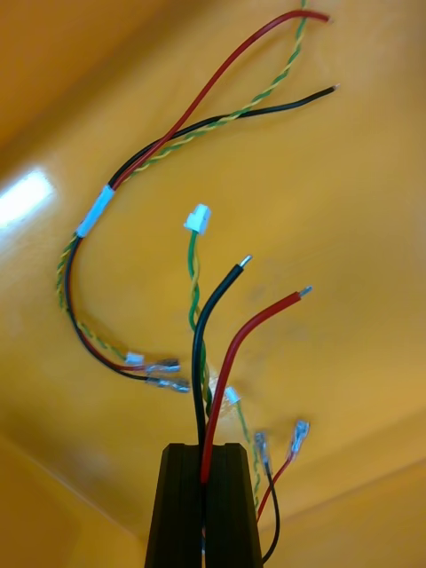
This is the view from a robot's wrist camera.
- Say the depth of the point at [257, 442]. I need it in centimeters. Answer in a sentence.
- I'd say 20.0 cm.
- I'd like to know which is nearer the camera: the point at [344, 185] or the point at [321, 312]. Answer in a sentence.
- Pretty sure it's the point at [344, 185].
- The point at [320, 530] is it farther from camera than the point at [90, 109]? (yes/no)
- Yes
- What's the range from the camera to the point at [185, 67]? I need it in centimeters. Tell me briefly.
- Close to 12.3 cm.
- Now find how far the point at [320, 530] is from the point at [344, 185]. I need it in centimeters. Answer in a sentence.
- I get 21.3 cm.
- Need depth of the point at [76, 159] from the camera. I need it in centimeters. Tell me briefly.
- Close to 13.5 cm.
